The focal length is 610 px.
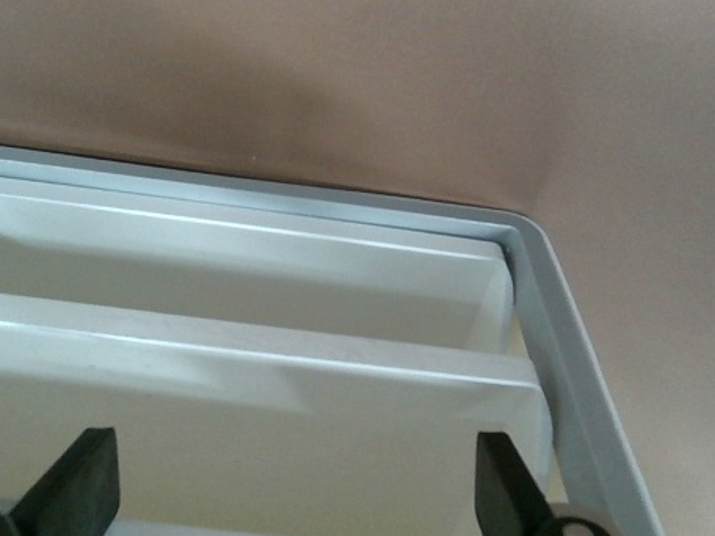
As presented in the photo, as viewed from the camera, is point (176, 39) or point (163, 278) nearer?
point (176, 39)

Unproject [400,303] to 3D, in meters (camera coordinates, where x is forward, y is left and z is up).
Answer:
(0.266, -0.019, -0.015)

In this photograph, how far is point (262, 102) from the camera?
23.4cm

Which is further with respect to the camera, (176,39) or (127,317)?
(176,39)

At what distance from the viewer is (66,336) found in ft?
0.610

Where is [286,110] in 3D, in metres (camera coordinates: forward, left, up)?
(0.236, 0.028, 0.062)

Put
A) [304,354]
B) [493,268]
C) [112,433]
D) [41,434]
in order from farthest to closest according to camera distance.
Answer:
1. [493,268]
2. [41,434]
3. [304,354]
4. [112,433]

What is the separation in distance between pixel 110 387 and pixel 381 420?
90mm

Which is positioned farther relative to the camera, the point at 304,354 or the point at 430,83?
the point at 430,83

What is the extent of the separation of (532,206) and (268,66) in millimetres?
124

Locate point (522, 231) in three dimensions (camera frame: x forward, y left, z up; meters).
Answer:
(0.254, -0.069, 0.016)

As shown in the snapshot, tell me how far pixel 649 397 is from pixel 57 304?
30.1 centimetres

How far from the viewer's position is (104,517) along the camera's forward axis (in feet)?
0.473

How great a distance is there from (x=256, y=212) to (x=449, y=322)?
3.77 inches

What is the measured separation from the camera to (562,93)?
0.227m

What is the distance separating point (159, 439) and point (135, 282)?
0.247 ft

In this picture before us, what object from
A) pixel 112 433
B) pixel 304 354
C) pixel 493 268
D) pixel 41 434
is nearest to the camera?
pixel 112 433

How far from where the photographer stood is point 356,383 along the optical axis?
7.63 inches

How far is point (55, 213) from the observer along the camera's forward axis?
0.240 metres

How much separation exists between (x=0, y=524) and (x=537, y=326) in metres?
0.175

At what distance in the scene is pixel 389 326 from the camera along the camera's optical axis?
275mm

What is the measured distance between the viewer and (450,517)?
0.238 metres

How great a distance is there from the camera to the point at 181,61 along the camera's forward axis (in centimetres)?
22.4
